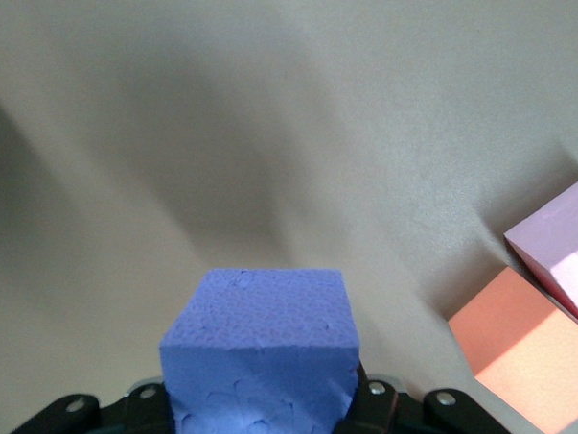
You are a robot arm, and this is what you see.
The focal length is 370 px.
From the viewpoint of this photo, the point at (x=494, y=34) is 22cm away.
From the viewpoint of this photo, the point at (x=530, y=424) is 28cm away.
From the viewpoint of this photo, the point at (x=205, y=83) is 24cm away.
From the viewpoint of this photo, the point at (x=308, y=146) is 25cm away.
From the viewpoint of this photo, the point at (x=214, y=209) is 27cm away.
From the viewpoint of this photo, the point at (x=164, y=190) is 27cm away.
